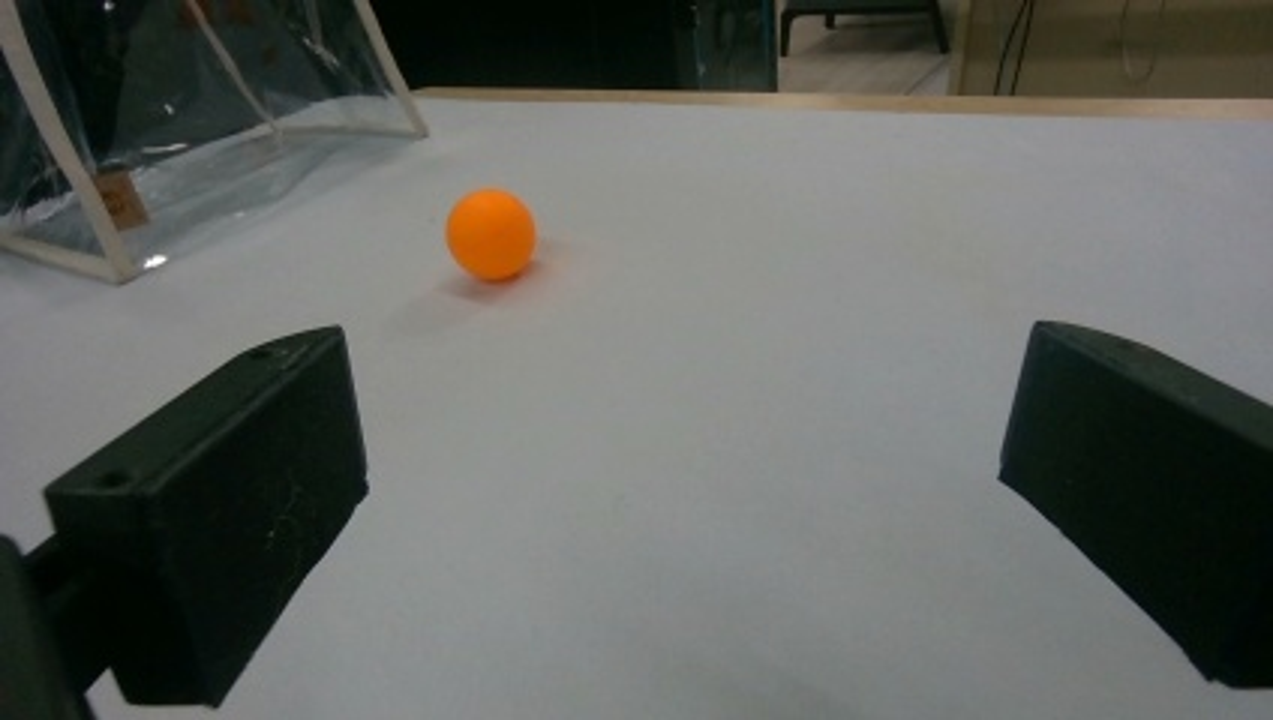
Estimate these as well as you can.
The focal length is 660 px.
estimated width of the orange ball ... 39 mm
